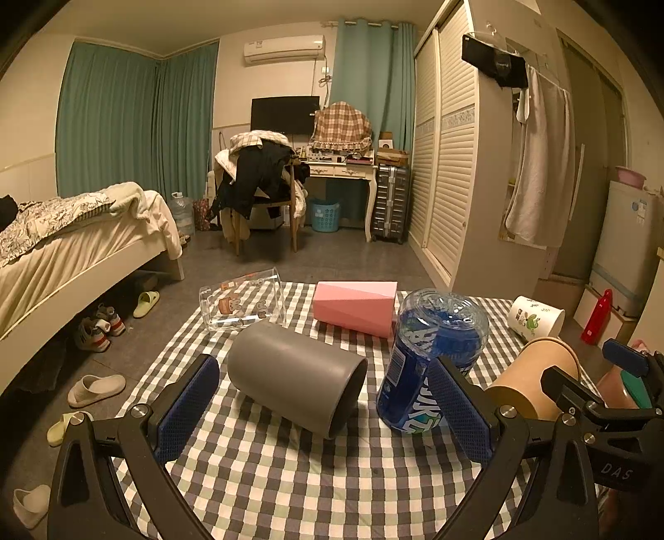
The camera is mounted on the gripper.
- Find the difference in distance from the camera, point (x=245, y=149) versus point (x=331, y=315). [cm] Leave out the unit.
= 108.2
- Find the depth of the checked cloth located at (x=316, y=478). [cm] Leave out the unit.
= 14.7
- Camera-to-pink faceted cup range (cm)? Leave out the unit.
= 29.0
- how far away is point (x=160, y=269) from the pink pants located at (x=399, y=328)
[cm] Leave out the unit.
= No pink pants in this image.
- Is a grey cup in the frame?
= Yes.
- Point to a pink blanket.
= Not in this picture.
